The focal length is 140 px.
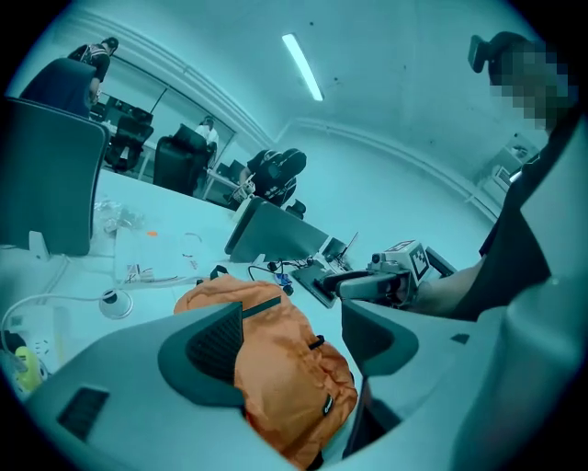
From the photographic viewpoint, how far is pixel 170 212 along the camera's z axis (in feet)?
1.517

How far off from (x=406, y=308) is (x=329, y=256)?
4.420ft

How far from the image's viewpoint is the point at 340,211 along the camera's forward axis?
86.66 inches

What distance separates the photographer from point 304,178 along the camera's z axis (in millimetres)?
2526

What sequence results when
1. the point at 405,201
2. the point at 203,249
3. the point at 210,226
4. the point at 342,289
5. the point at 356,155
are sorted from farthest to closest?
the point at 356,155 → the point at 405,201 → the point at 210,226 → the point at 203,249 → the point at 342,289

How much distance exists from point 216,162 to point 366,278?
3.492m

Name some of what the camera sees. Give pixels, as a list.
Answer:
- backpack [285, 360]

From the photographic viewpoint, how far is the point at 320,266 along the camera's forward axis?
40.17 inches

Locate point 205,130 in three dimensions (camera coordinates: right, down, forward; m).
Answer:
(-1.308, -1.557, 1.562)

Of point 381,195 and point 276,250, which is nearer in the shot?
point 276,250

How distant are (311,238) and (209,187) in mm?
2495

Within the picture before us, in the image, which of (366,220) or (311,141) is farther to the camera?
(311,141)

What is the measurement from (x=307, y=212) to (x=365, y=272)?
7.292 feet

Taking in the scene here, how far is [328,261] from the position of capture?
142.1cm

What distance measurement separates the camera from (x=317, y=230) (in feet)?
2.656

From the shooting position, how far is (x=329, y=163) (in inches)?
93.28

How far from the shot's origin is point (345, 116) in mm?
2165

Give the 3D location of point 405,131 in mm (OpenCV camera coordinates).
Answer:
(1915, -1779, 1650)
